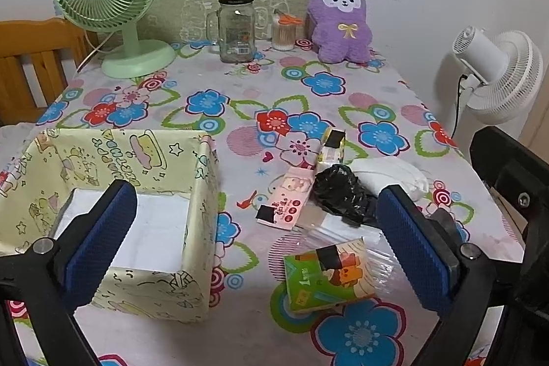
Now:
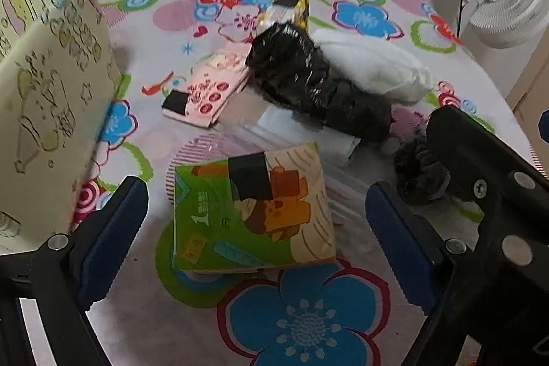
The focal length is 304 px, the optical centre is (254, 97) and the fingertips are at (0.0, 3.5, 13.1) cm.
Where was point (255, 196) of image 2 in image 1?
[333, 267]
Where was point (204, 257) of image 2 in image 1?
[309, 301]
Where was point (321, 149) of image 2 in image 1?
[363, 240]
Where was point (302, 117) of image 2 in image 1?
[348, 220]
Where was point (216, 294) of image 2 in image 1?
[309, 324]
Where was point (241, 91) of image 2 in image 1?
[306, 205]
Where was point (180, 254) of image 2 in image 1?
[295, 302]
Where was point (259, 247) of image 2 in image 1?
[338, 292]
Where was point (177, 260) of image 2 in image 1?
[292, 306]
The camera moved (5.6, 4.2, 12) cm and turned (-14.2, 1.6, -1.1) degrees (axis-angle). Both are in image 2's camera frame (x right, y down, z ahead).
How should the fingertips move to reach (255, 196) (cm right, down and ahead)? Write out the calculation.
Match in image 1: (333, 267)
Lens distortion: too large to triangulate
Estimated depth ≈ 12.5 cm
Right of the camera = (x - centre x) × depth / focal length = (255 - 254) × 12.5 / 304 = 0.0 cm
Down from the camera = (y - centre y) × depth / focal length = (196 - 97) × 12.5 / 304 = 4.1 cm
Offset = (right, down, depth) - fingertips = (0.0, 4.1, 12.5) - (0.0, 3.5, 13.1) = (0.0, 0.6, -0.6) cm
Would the fingertips close on that exact spot? yes
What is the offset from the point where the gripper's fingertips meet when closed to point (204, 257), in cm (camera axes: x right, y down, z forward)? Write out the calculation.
Match in image 1: (309, 301)
Lens distortion: too large to triangulate
Estimated depth ≈ 11.5 cm
Right of the camera ≈ -2.1 cm
Down from the camera ≈ 6.8 cm
Offset = (right, down, depth) - fingertips = (-2.1, 6.8, 11.5) - (0.0, 3.5, 13.1) = (-2.1, 3.3, -1.6) cm
Would the fingertips close on that exact spot? no
